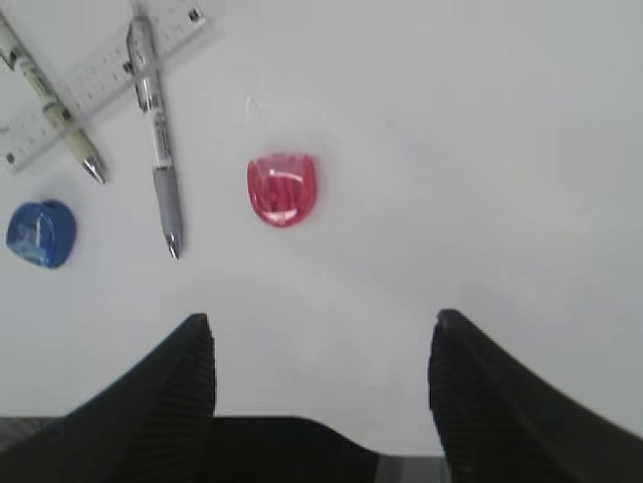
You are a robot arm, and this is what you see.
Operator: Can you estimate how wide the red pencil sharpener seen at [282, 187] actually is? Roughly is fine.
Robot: Looks like 4 centimetres.
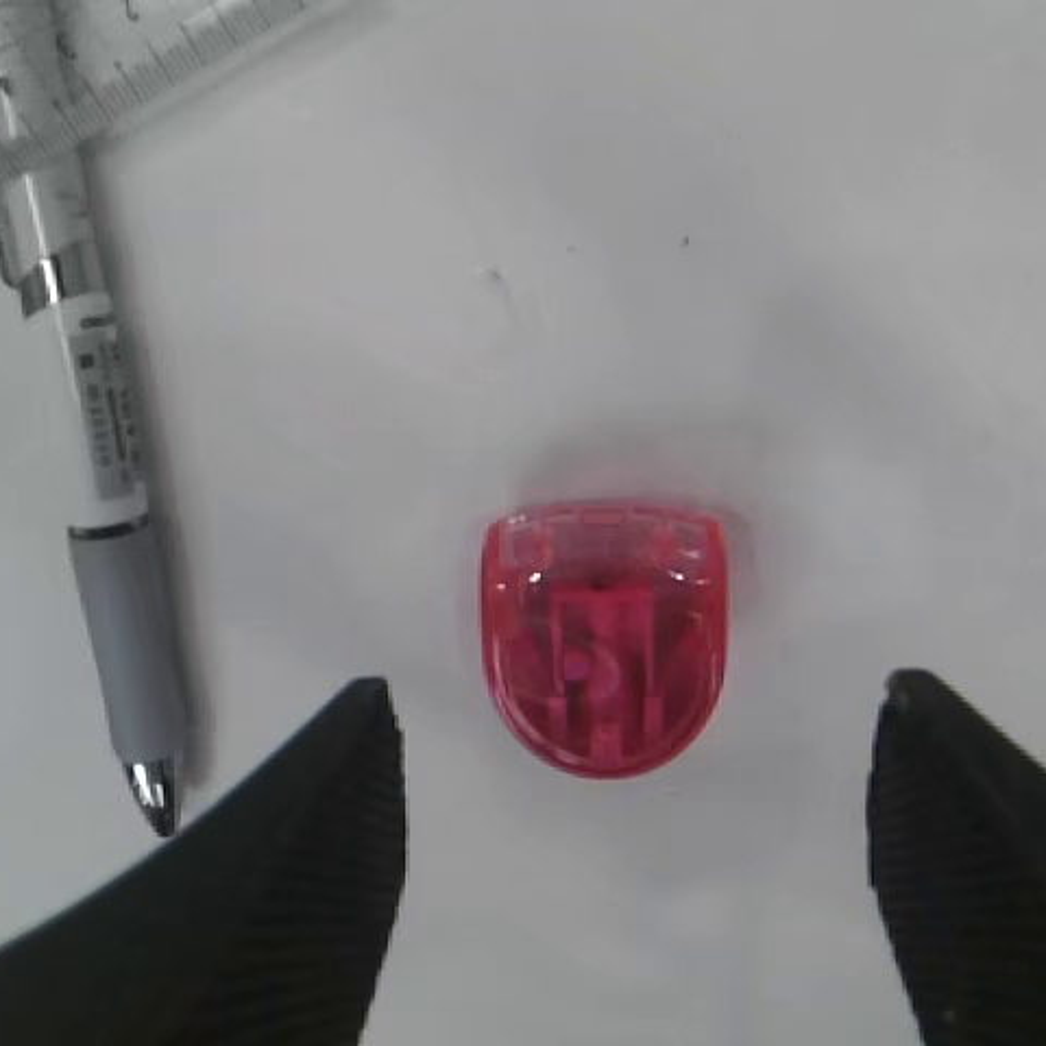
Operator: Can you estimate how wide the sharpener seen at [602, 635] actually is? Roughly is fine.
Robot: Looks like 4 centimetres.
